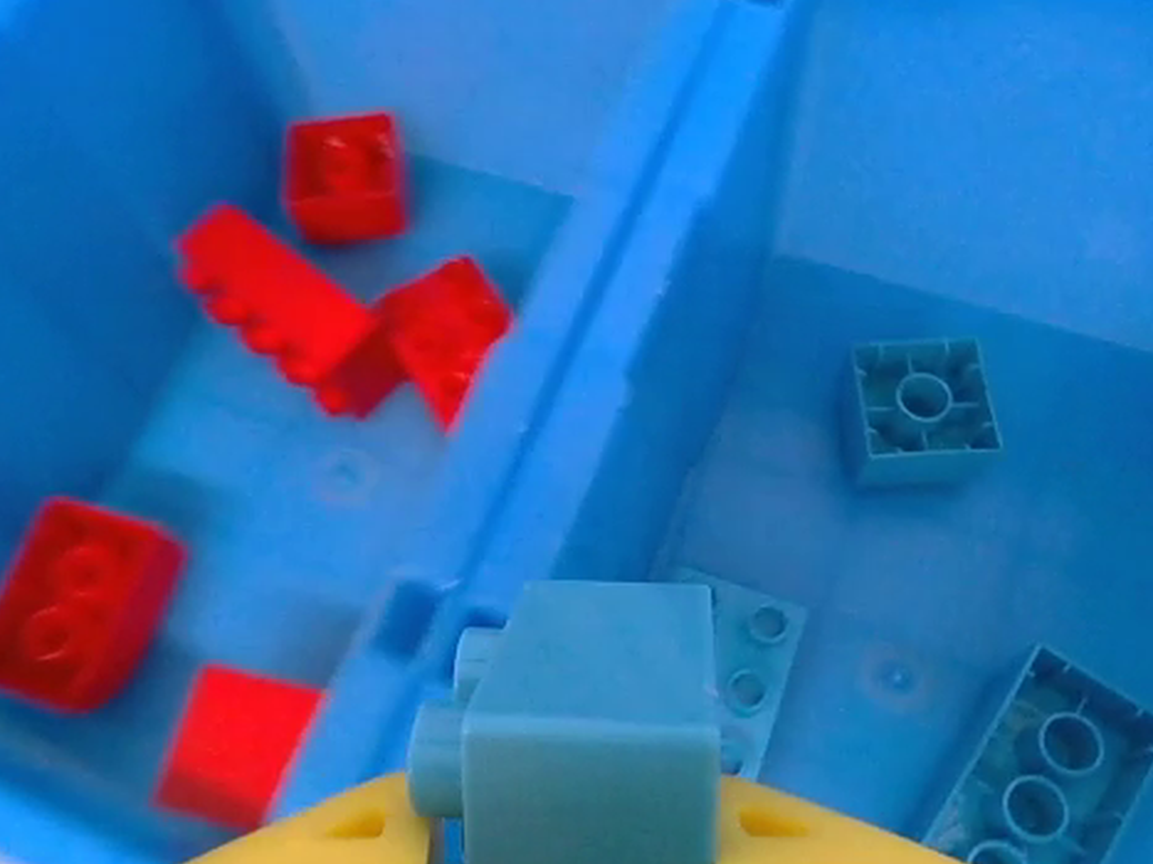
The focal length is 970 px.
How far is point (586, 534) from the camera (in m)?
0.15
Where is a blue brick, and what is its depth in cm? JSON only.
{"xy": [1038, 808], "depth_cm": 20.0}
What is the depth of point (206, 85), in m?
0.26
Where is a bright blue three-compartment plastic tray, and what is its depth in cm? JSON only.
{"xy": [751, 127], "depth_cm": 17.7}
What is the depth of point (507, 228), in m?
0.30
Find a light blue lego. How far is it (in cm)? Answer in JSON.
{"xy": [571, 751], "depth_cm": 6.7}
